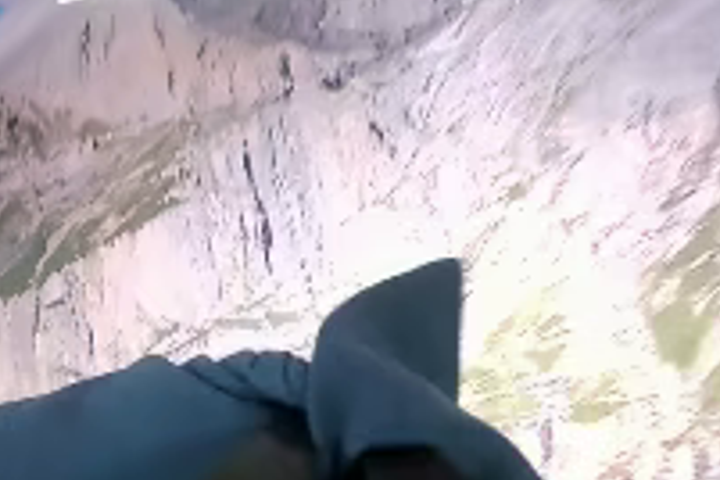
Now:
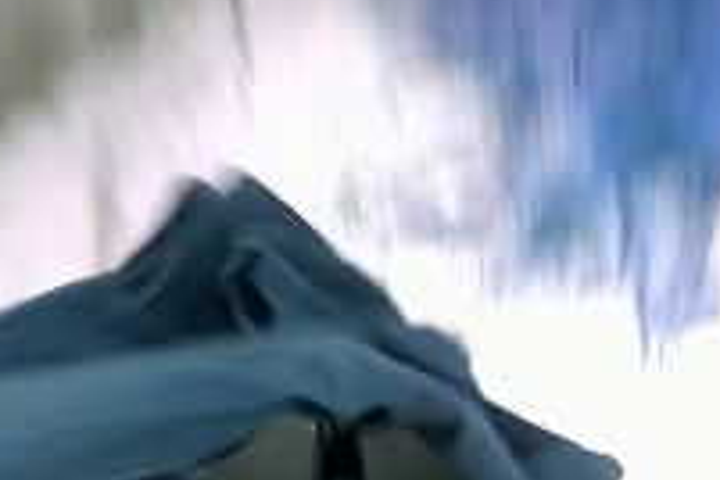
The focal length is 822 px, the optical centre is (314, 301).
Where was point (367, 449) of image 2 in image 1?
on the gripper
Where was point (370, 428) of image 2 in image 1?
on the gripper
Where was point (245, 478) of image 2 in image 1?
on the gripper
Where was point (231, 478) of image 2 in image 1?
on the gripper
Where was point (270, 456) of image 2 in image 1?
on the gripper
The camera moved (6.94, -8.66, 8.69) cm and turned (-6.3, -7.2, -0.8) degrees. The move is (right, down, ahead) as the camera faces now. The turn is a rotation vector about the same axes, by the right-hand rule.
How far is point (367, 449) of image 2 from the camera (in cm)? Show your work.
Same point in image 1: it moves with the camera, so can't triangulate
Estimated depth ≈ 13.4 cm
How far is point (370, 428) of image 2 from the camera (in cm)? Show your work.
Same point in image 1: it moves with the camera, so can't triangulate
Estimated depth ≈ 14.4 cm
